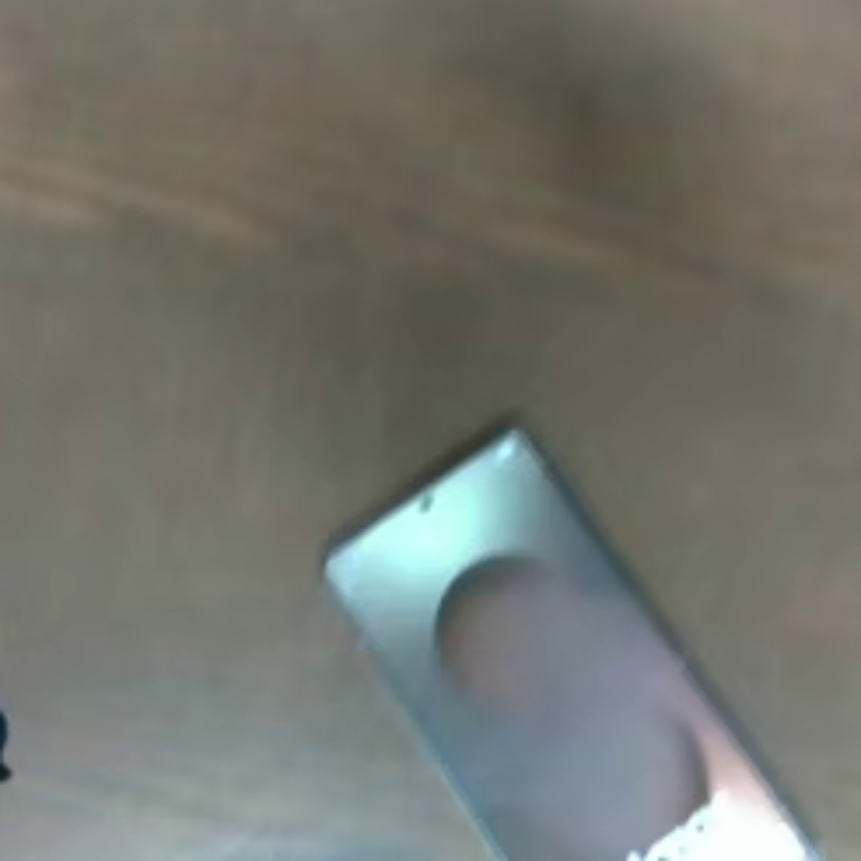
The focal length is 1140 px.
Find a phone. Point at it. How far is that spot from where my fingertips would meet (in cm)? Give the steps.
Where the fingertips would meet: pixel (551, 677), depth ≈ 9.5 cm
Phone: pixel (617, 799), depth ≈ 33.4 cm
Forward = object depth − fingertip depth = 33.4 − 9.5 = 23.9 cm
Right of the fingertips ≈ 1.7 cm
Down from the fingertips ≈ 12.1 cm
Total distance = √(forward² + right² + down²) = √(23.9² + 1.7² + 12.1²) = 26.8 cm
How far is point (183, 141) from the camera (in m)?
0.401
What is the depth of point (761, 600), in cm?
36.9
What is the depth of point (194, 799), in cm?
32.9
